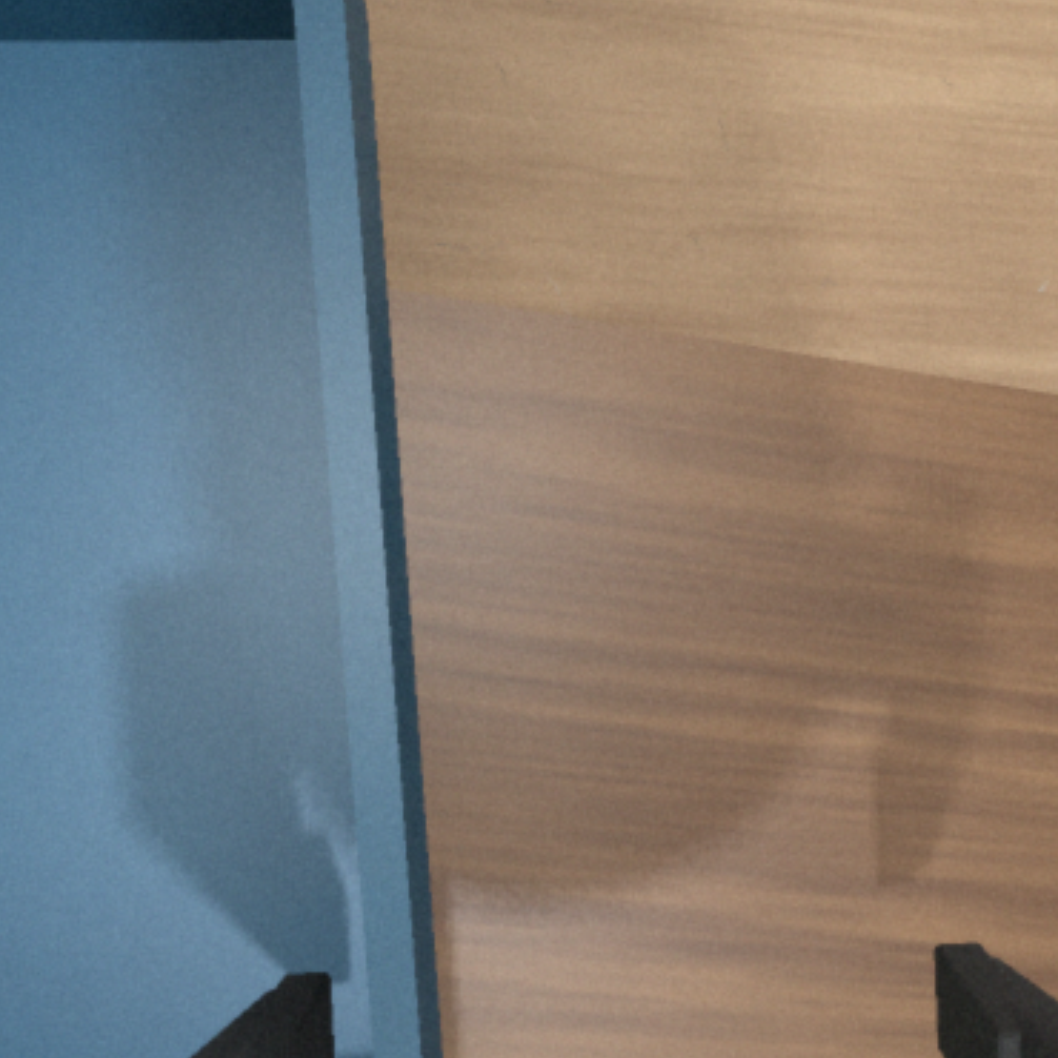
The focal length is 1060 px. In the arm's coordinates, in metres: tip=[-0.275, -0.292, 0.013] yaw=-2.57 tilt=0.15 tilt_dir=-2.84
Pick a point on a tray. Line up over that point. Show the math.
Tray: at (144, 521)
Going straight down, the gripper lands at: (608, 929)
Gap right in the image ≈ -0.063 m
Gap up in the image ≈ 0.065 m
Image right, in the arm's axes = (cos(yaw), sin(yaw)) = (cos(-2.57), sin(-2.57)) = (-0.841, -0.541)
Image up, in the arm's axes = (-sin(yaw), cos(yaw)) = (0.541, -0.841)
Move = gap right × image right + gap up × image up = -0.063 × (-0.841, -0.541) + 0.065 × (0.541, -0.841) = (0.088, -0.021) m
Goal = tip + move = (-0.275, -0.292) + (0.088, -0.021) = (-0.187, -0.313) m
Distance to move = √(0.088² + (-0.021)²) = 0.090 m
Lined up before the move (within 0.02 m)? 0.090 ≥ 0.02, so no
